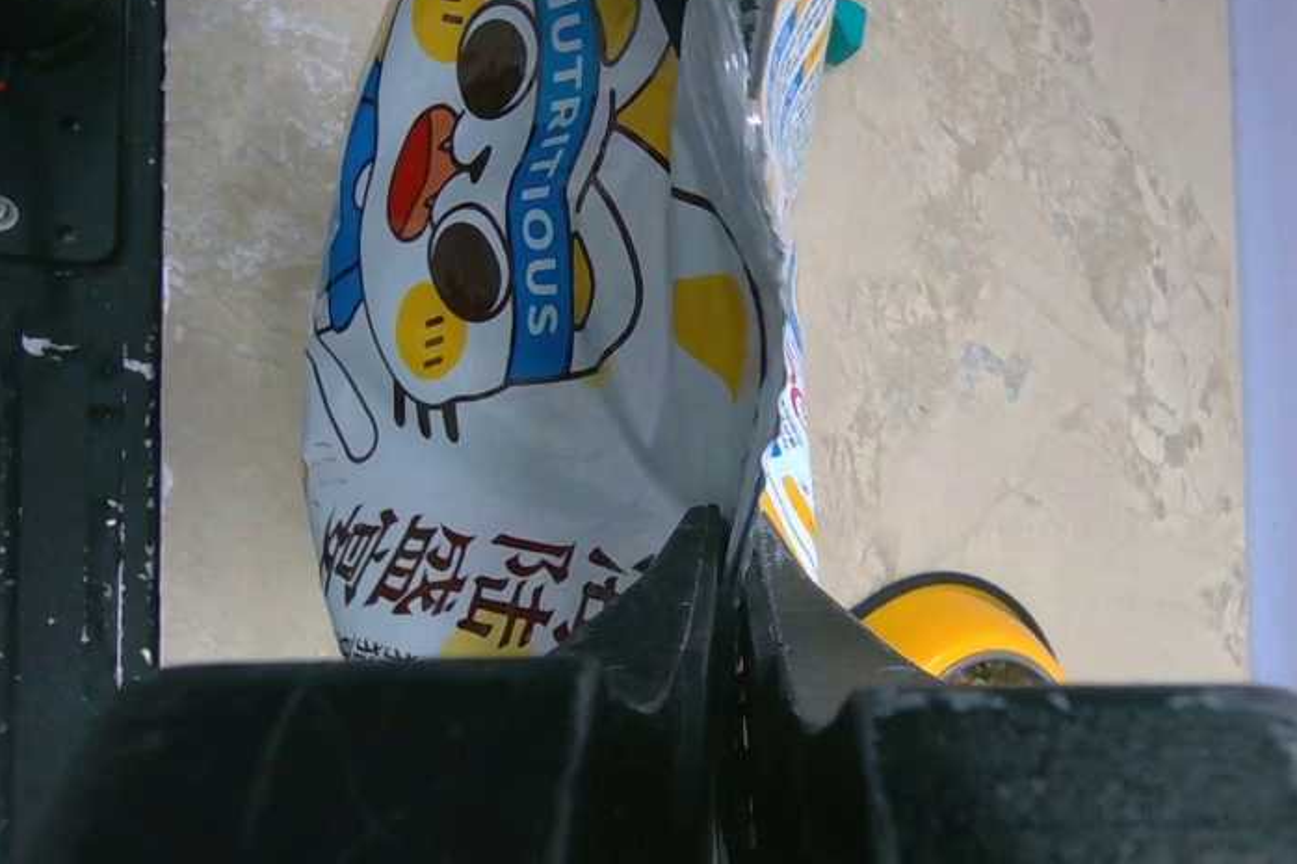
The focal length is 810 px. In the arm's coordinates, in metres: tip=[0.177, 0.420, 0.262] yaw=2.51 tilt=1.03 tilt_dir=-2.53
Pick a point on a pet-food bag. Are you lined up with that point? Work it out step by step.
Pet-food bag: at (556, 398)
Spot straight below the gripper: (475, 552)
Error right in the image ≈ -0.025 m (measured in the arm's xy plane; from this camera angle, the point appears right of the landing spot)
Error up in the image ≈ 0.035 m
Image right, in the arm's axes = (cos(yaw), sin(yaw)) = (cos(2.51), sin(2.51)) = (-0.807, 0.590)
Image up, in the arm's axes = (-sin(yaw), cos(yaw)) = (-0.590, -0.807)
Move = error right · image right + error up · image up = -0.025 · (-0.807, 0.590) + 0.035 · (-0.590, -0.807) = (0.000, -0.043) m
Target = tip + move = (0.177, 0.420) + (0.000, -0.043) = (0.177, 0.377) m
Length of the move = √(0.000² + (-0.043)²) = 0.043 m
Lined up (within 0.02 m)? 0.043 ≥ 0.02, so no
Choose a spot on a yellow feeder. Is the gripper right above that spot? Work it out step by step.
Yellow feeder: at (944, 617)
Spot straight below the gripper: (475, 552)
Error right in the image ≈ 0.252 m
Error up in the image ≈ -0.038 m
Image right, in the arm's axes = (cos(yaw), sin(yaw)) = (cos(2.51), sin(2.51)) = (-0.807, 0.590)
Image up, in the arm's axes = (-sin(yaw), cos(yaw)) = (-0.590, -0.807)
Move = error right · image right + error up · image up = 0.252 · (-0.807, 0.590) + (-0.038) · (-0.590, -0.807) = (-0.181, 0.179) m
Target = tip + move = (0.177, 0.420) + (-0.181, 0.179) = (-0.004, 0.599) m
Length of the move = √((-0.181)² + 0.179²) = 0.255 m
Lined up (within 0.02 m)? 0.255 ≥ 0.02, so no
